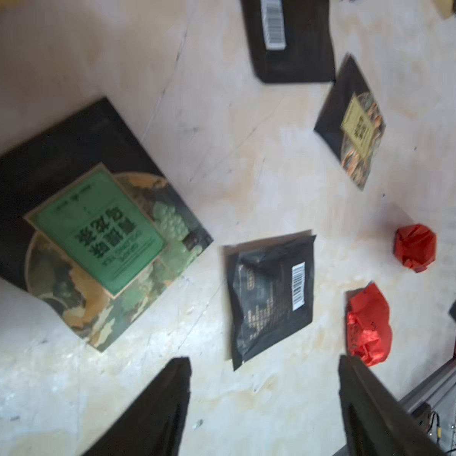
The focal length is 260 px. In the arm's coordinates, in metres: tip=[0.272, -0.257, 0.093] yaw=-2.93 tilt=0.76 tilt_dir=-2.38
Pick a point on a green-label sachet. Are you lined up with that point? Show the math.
Green-label sachet: pixel (79, 240)
Spot straight below the gripper: (179, 301)
Offset right in the picture ≈ -0.048 m
Offset up in the picture ≈ 0.041 m
Picture right, in the arm's axes = (cos(yaw), sin(yaw)) = (cos(-2.93), sin(-2.93)) = (-0.978, -0.210)
Picture up, in the arm's axes = (-sin(yaw), cos(yaw)) = (0.210, -0.978)
Move = offset right × picture right + offset up × picture up = -0.048 × (-0.978, -0.210) + 0.041 × (0.210, -0.978) = (0.056, -0.030) m
New position = tip + move = (0.272, -0.257) + (0.056, -0.030) = (0.328, -0.287) m
Length of the move = √(0.056² + (-0.030)²) = 0.064 m
Lined up (within 0.02 m)? 0.064 ≥ 0.02, so no
